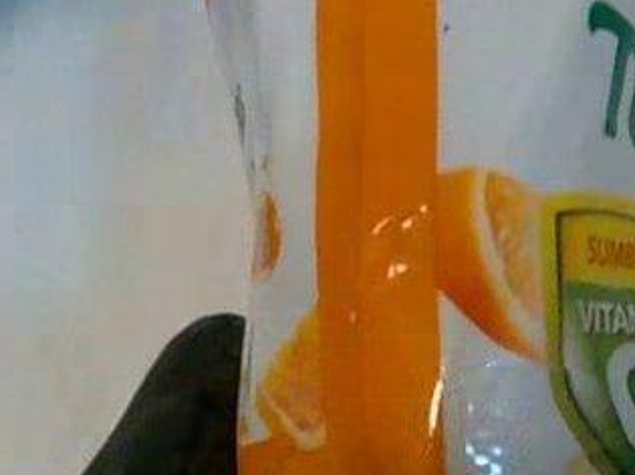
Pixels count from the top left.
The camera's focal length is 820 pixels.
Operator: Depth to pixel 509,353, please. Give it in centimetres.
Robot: 6.0
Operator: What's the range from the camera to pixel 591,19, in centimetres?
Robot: 6.7
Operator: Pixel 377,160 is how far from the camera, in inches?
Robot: 2.6
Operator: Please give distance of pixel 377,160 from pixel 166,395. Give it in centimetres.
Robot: 3.0
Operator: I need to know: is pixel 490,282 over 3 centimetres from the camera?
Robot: Yes
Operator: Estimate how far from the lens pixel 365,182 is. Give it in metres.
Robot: 0.065
